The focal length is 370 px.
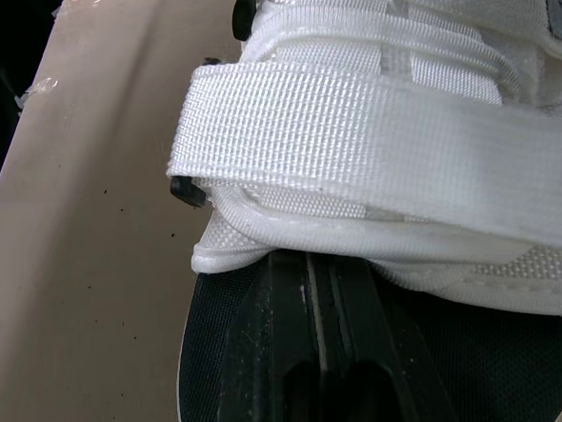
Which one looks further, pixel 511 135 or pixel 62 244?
pixel 62 244

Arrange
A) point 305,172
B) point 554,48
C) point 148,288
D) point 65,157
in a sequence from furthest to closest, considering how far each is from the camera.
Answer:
point 65,157 → point 148,288 → point 554,48 → point 305,172

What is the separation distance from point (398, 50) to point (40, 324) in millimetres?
132

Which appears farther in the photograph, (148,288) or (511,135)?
(148,288)

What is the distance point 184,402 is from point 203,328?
1.8 cm

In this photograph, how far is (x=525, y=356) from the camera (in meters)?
0.080

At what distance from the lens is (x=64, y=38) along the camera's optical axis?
0.627 ft

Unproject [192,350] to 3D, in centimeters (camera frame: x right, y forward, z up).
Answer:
(-2.3, 9.5, -3.6)

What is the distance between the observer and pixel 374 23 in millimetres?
76

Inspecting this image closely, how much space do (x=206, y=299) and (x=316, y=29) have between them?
0.221 ft

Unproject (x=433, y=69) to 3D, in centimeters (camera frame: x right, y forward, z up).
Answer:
(3.0, 7.3, 2.8)

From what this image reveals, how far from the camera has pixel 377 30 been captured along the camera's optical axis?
7.5 cm

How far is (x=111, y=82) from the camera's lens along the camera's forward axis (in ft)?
0.554

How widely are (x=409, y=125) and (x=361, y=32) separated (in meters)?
0.023

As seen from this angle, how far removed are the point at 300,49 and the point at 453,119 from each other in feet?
0.107

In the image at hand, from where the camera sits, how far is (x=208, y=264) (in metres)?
0.088

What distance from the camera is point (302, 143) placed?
0.215 feet

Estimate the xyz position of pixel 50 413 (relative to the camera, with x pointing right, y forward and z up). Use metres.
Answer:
(-0.068, 0.108, -0.060)

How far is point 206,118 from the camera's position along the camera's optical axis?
7.1cm

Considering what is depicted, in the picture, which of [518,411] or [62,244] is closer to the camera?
[518,411]

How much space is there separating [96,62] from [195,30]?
50 millimetres

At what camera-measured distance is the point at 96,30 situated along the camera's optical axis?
18.9 centimetres

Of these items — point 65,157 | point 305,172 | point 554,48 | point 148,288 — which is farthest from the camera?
point 65,157
